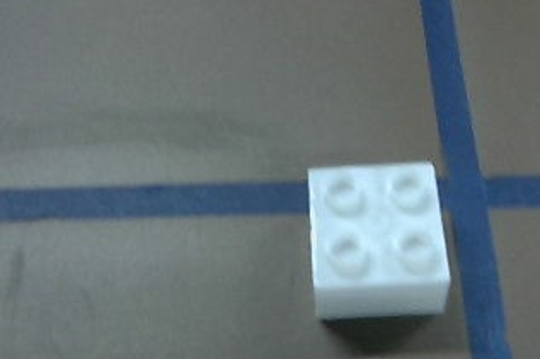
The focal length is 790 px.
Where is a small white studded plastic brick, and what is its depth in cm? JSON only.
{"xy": [379, 232], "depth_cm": 18.8}
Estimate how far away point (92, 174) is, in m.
0.222
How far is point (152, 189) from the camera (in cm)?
21.9
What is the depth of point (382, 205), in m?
0.192
